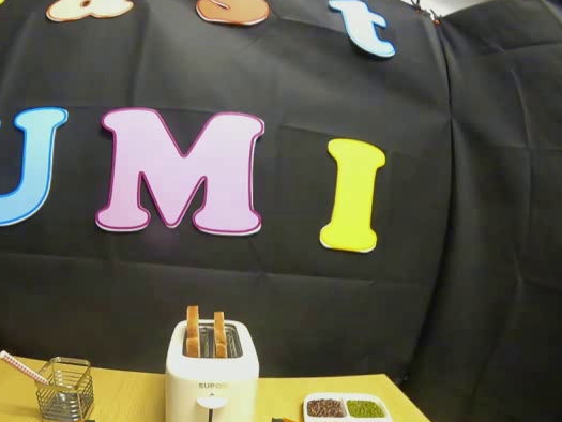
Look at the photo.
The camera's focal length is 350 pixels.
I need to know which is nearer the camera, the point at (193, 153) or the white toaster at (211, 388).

The white toaster at (211, 388)

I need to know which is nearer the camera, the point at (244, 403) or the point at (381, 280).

The point at (244, 403)

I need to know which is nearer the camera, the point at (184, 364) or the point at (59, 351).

The point at (184, 364)

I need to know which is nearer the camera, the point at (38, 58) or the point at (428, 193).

The point at (38, 58)

